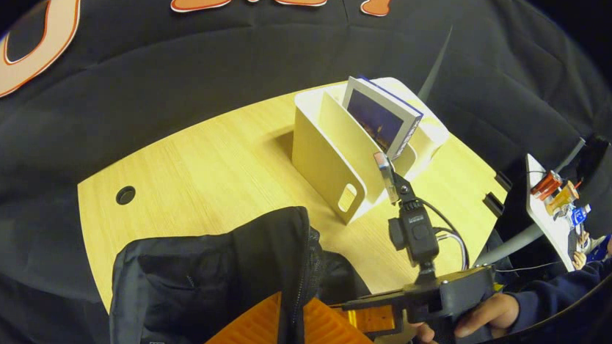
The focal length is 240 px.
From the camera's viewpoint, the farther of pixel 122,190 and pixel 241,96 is pixel 241,96.
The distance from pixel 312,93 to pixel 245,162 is 236 millimetres.
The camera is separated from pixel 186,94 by 499 millimetres.
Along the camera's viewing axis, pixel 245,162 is 542 millimetres out.
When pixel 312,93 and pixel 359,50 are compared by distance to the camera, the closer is pixel 312,93.
